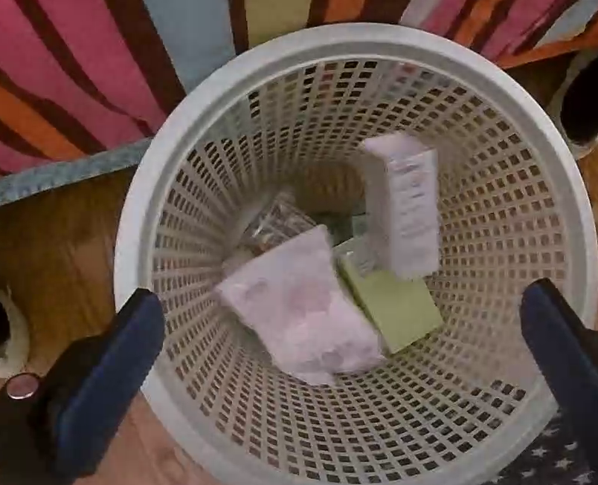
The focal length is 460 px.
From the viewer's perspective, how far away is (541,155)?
20.8 centimetres

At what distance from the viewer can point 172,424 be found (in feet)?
0.539

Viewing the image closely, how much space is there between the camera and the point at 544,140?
19.9 cm

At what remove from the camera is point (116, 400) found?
8.6 cm

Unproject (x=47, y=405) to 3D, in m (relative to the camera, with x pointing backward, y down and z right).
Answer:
(-0.069, 0.031, -0.045)

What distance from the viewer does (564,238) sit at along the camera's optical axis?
0.227 m

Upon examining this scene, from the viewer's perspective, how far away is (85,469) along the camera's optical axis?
0.069 meters

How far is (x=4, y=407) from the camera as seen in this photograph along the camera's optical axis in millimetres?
65

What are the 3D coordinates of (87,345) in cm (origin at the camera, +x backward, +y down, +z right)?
(-8.7, 2.3, -4.4)

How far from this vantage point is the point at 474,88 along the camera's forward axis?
0.602ft

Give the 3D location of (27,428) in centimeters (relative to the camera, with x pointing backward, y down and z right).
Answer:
(-6.1, 3.3, -4.5)

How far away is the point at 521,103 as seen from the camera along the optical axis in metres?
0.187
